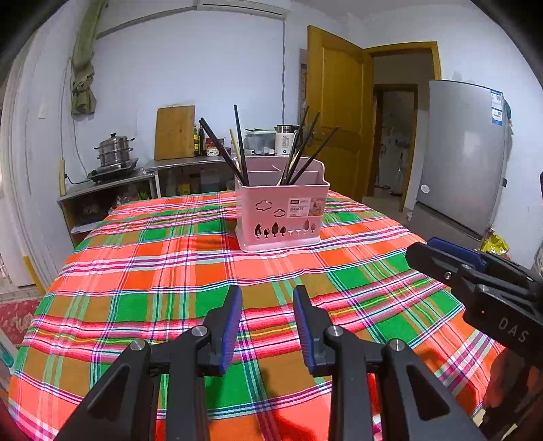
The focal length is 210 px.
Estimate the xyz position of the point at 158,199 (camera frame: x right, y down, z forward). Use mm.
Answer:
(-345, -119, 581)

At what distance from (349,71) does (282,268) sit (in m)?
2.021

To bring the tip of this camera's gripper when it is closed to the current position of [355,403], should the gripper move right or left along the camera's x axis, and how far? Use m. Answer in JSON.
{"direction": "right", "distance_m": 0.025}

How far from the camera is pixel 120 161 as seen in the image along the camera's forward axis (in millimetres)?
1059

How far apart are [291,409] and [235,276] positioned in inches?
7.38

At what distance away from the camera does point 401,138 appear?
312.3cm

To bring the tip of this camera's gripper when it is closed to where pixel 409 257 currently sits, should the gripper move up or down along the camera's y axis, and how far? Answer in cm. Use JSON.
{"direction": "up", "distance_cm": 2.0}

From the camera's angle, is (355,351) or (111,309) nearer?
(355,351)

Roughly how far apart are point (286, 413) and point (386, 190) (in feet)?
13.135

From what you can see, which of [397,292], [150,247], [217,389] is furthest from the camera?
[150,247]

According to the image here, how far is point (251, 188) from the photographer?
28.8 cm

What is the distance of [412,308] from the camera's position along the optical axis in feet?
0.718

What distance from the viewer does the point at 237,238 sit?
0.373m

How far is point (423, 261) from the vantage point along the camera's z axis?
0.362 ft

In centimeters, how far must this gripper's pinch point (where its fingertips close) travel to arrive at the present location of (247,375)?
9.3

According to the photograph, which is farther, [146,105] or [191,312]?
[146,105]

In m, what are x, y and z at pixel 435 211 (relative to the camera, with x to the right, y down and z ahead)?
(0.933, -0.146, 0.893)

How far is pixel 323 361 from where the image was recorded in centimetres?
6.5

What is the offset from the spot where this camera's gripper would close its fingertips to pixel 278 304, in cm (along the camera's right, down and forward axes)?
(1.1, 4.5, 10.7)

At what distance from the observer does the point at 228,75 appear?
1346mm

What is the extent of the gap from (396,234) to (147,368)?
466 mm

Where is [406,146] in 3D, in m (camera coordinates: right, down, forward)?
(2.691, -1.787, 3.170)

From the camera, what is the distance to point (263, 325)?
0.688ft

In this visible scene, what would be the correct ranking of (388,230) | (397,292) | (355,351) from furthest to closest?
(388,230) > (397,292) > (355,351)

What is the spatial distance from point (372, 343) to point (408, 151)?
445.3 cm

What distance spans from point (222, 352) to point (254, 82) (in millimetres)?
1970

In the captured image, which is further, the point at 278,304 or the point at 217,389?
the point at 278,304
